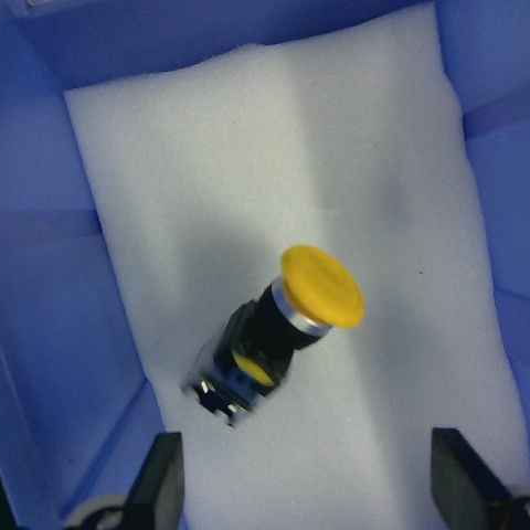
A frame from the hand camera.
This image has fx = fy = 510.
Seen from the wrist camera, the yellow cap located at (320, 286) sits off the gripper axis vertically, at 4.6 cm up.
Counting only the direction the gripper points, the yellow cap located at (320, 286) is ahead of the jaw tips by 3.4 cm.
